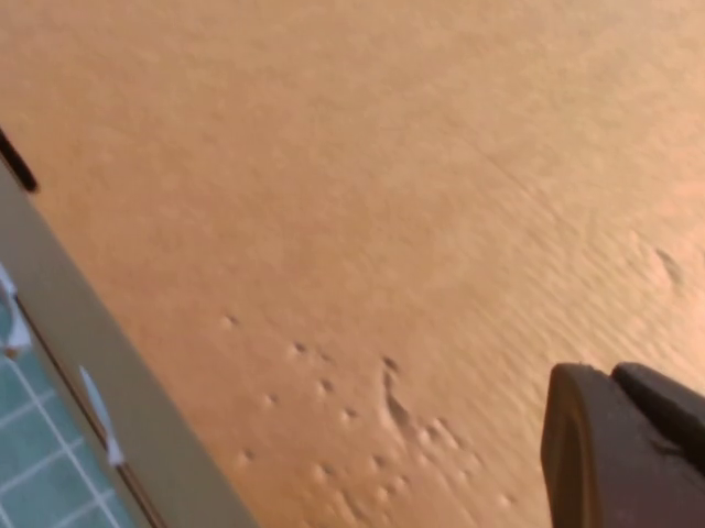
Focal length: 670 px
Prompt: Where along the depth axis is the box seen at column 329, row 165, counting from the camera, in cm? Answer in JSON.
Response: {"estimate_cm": 19.5}

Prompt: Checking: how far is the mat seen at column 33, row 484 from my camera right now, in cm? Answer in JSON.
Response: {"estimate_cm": 43.1}

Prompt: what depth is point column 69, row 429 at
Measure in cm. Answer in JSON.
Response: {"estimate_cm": 45.4}

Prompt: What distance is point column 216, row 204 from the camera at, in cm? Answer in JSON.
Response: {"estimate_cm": 18.2}

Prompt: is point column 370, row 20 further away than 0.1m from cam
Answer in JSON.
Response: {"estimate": true}

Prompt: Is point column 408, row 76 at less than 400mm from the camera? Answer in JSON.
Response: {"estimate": true}

